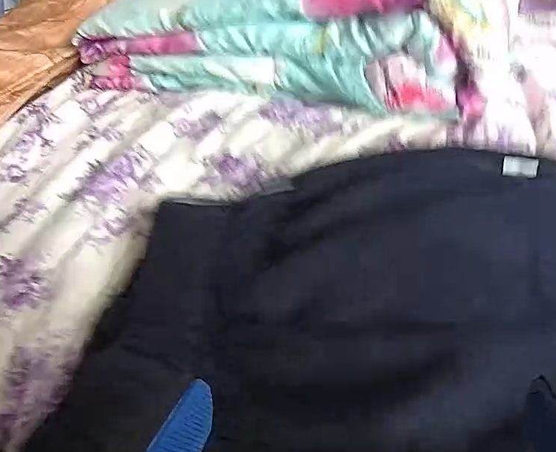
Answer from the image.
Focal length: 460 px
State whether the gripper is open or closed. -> The gripper is open.
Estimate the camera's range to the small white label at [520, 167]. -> 10.4 inches.
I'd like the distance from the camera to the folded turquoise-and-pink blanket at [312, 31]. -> 14.2 inches.
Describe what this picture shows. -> A dark navy garment lies on a cream bedspread with purple flowers, with folded turquoise-and-pink floral bedding behind it and gripper fingertips at the bottom edge.
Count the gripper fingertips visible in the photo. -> There are two gripper fingertips visible.
